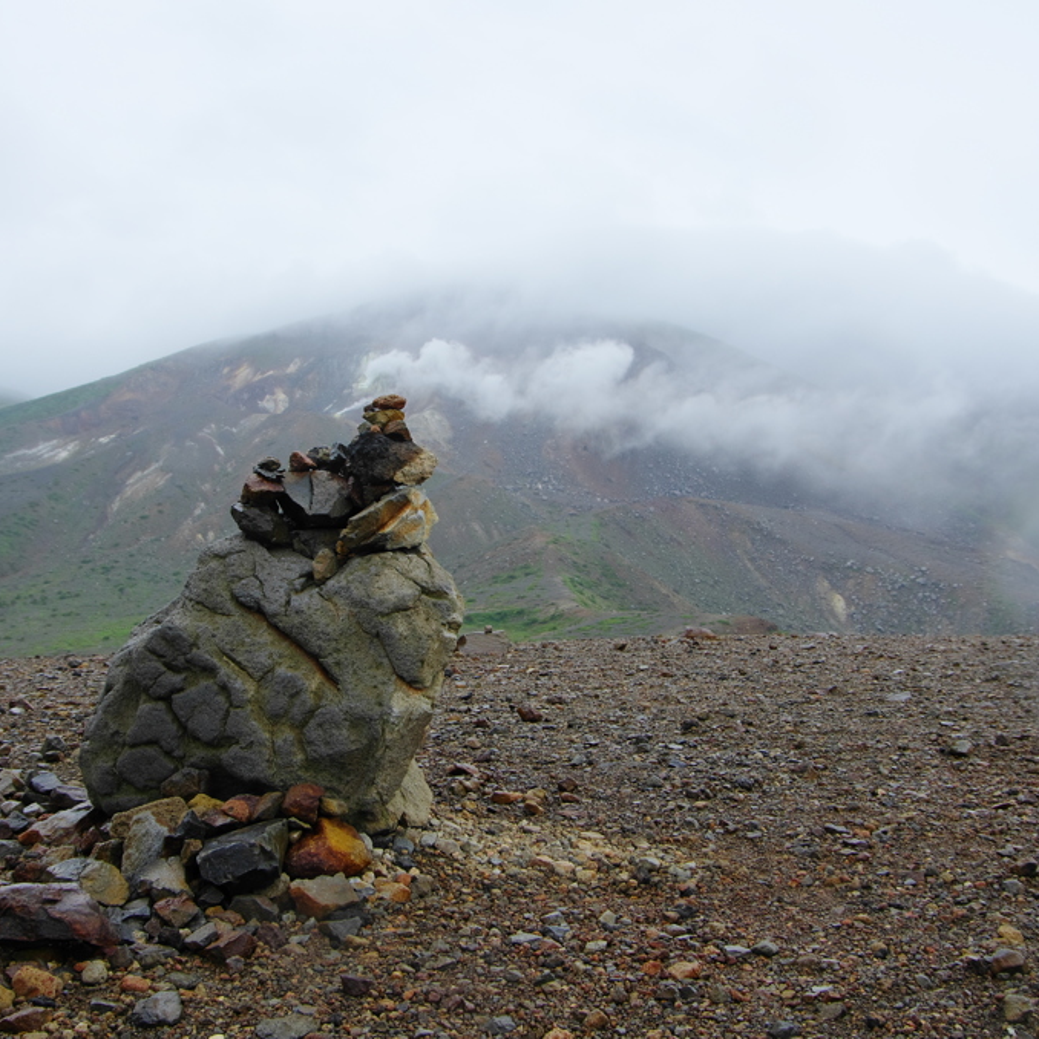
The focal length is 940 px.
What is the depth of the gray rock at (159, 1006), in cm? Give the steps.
Edges: (131, 1012), (182, 1009)
True size ≈ 30.2 cm
Size in pixels = √((182 − 131)² + (1012 − 1009)²) = 51 px
Depth = focal length × true size ÷ size in pixels = 940 × 30.2 ÷ 51 = 556.6 cm
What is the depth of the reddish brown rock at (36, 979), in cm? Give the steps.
Edges: (10, 982), (63, 982)
True size ≈ 31.7 cm
Size in pixels = 63 − 10 = 53 px
Depth = focal length × true size ÷ size in pixels = 940 × 31.7 ÷ 53 = 562.2 cm
